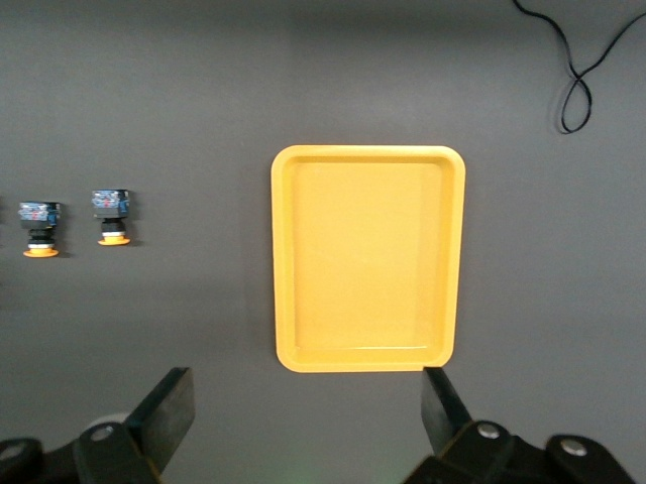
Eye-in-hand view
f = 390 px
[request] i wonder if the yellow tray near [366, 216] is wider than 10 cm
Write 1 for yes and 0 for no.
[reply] 1
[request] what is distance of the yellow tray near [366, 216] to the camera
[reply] 57.5 cm
